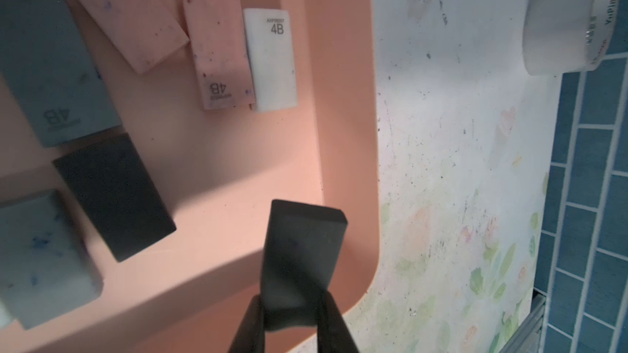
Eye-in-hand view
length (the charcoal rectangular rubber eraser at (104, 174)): 5 centimetres
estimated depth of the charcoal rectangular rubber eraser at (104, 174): 9 centimetres
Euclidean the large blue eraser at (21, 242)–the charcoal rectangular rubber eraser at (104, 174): 3 centimetres
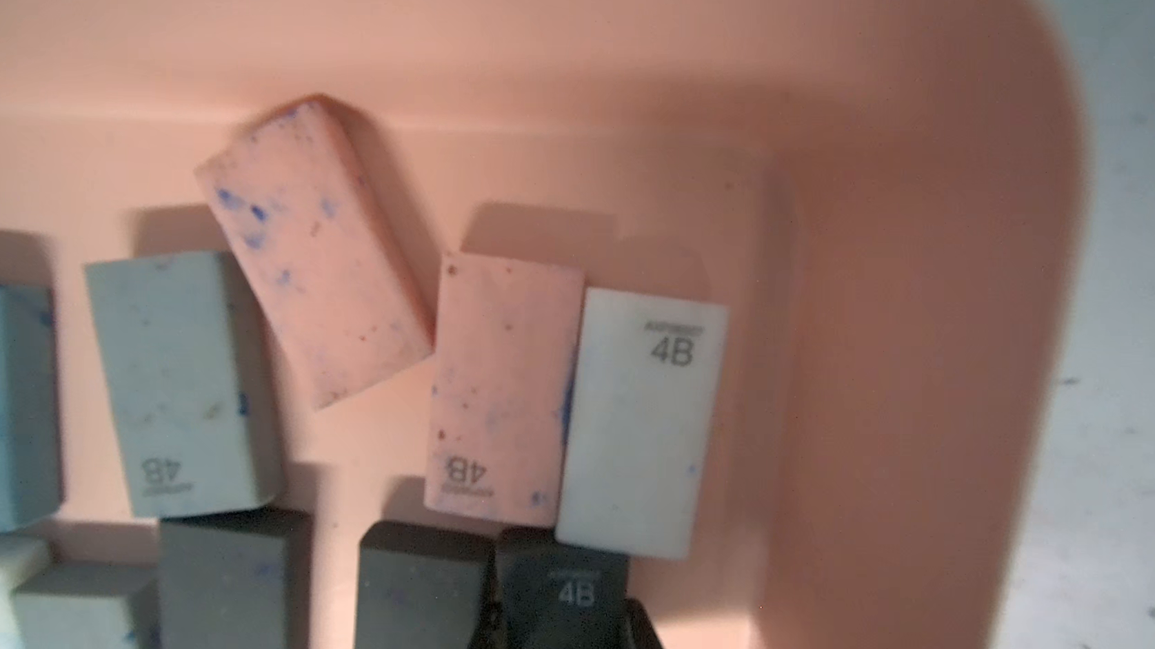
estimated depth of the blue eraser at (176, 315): 8 centimetres
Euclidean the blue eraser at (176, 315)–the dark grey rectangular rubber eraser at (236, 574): 5 centimetres
